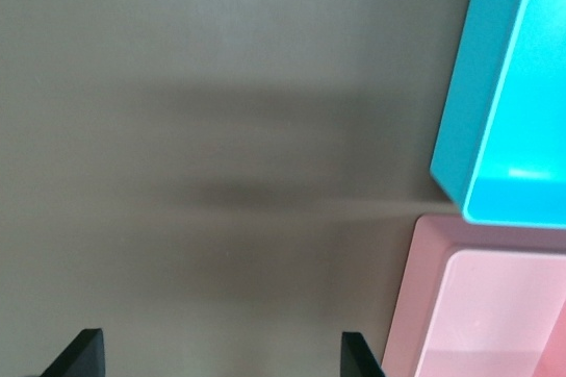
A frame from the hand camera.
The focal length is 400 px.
**Question:** Is the blue bin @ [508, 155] on the left or right of the gripper as seen in the photo?
**Answer:** Right.

**Question:** Forward distance along the tool axis, fingertips to the blue bin, in millimeters?
**Answer:** 289 millimeters.

